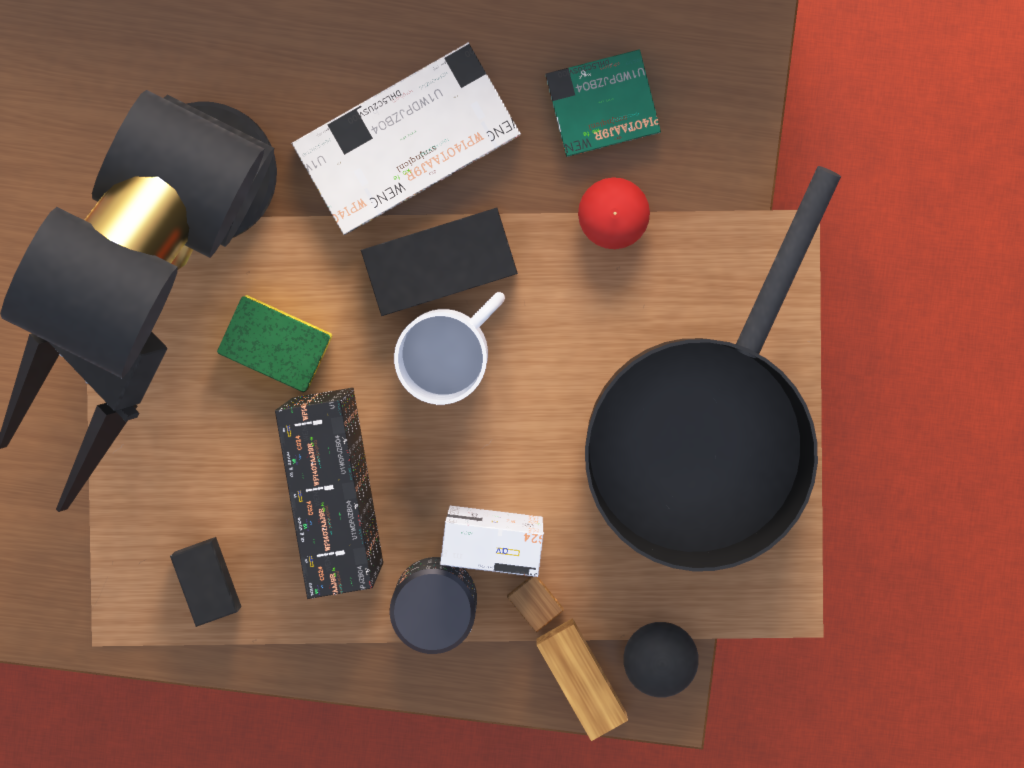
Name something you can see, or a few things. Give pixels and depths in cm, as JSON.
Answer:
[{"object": "ball", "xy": [661, 659], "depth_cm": 288.4}, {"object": "can", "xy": [433, 606], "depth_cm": 283.9}]

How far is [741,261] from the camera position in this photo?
2934mm

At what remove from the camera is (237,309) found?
9.516ft

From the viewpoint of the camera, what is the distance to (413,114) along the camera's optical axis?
2.89 m

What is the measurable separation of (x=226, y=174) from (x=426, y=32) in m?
0.45

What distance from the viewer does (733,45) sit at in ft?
9.60

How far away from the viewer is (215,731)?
357.0cm

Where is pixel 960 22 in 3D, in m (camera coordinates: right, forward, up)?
(0.480, 3.531, 0.387)

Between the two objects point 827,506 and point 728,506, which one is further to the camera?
point 827,506

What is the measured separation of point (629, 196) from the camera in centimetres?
287.9

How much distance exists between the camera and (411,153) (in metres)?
2.89

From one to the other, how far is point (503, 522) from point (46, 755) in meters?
0.93

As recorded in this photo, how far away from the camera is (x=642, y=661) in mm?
2889

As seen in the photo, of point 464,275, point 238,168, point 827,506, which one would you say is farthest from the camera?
point 827,506

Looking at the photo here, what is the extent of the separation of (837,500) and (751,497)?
63.1 centimetres

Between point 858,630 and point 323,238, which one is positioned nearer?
point 323,238

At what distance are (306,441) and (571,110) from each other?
40.2 cm

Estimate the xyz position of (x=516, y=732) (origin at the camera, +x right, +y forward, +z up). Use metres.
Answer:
(0.005, 3.569, -0.377)
